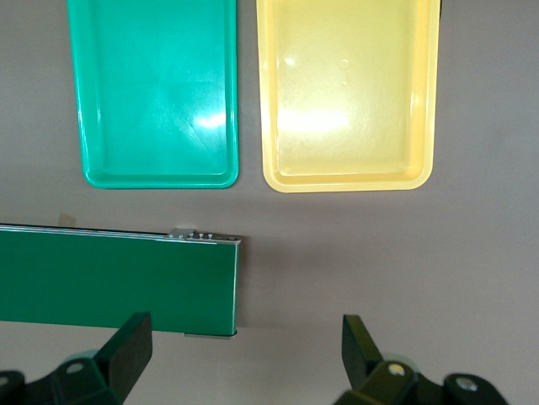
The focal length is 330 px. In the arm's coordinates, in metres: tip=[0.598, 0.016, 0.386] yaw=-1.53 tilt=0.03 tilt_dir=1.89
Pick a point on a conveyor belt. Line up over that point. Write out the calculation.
Conveyor belt: at (113, 278)
Going straight down, the gripper lands at: (269, 210)
Gap right in the image: about -0.242 m
Gap up in the image: about -0.093 m
Image right, in the arm's axes = (cos(yaw), sin(yaw)) = (cos(-1.53), sin(-1.53)) = (0.041, -0.999)
Image up, in the arm's axes = (-sin(yaw), cos(yaw)) = (0.999, 0.041)
Move = gap right * image right + gap up * image up = -0.242 * (0.041, -0.999) + (-0.093) * (0.999, 0.041) = (-0.103, 0.238) m
New position = tip + move = (0.598, 0.016) + (-0.103, 0.238) = (0.495, 0.254) m
Length of the move = sqrt((-0.103)^2 + 0.238^2) = 0.259 m
Lined up before the move (within 0.02 m)? 0.259 >= 0.02, so no
